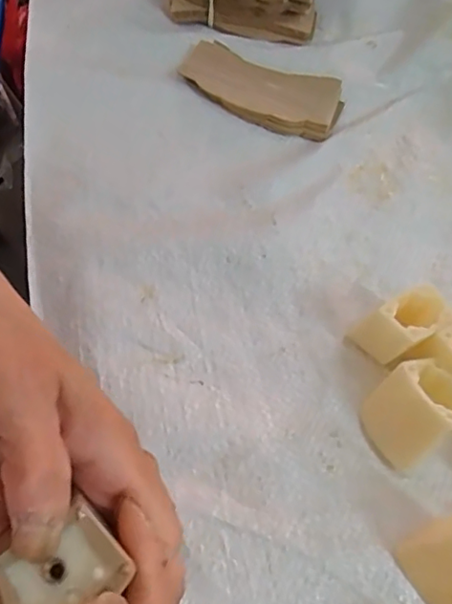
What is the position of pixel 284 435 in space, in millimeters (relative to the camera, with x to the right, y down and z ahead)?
(28, 64, 289)

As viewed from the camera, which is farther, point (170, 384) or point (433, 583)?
point (170, 384)

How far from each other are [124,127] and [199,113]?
0.184ft

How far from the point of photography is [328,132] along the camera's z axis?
1.301 ft

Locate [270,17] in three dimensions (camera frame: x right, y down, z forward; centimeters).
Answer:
(3.4, -21.9, 43.7)

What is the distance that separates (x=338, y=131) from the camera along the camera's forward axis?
0.40 meters

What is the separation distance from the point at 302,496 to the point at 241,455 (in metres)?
0.03

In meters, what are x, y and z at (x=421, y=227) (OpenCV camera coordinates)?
(0.121, -0.047, 0.367)

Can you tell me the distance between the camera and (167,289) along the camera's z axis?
32.0 centimetres

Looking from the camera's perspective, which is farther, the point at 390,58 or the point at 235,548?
the point at 390,58

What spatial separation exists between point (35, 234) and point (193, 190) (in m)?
0.10

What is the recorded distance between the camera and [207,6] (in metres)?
0.43

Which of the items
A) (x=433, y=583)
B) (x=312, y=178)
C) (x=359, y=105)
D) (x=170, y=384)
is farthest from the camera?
(x=359, y=105)

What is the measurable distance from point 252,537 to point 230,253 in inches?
5.87

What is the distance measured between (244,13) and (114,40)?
103 millimetres

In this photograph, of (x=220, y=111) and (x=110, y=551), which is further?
(x=220, y=111)

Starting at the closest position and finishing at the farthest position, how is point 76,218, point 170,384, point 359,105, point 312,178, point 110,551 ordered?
point 110,551 < point 170,384 < point 76,218 < point 312,178 < point 359,105

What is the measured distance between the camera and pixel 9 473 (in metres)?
0.17

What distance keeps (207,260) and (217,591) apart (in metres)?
0.17

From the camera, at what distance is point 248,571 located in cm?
25.6

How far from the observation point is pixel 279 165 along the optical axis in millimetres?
379

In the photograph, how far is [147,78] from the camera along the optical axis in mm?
406

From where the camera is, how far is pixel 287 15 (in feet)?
1.43
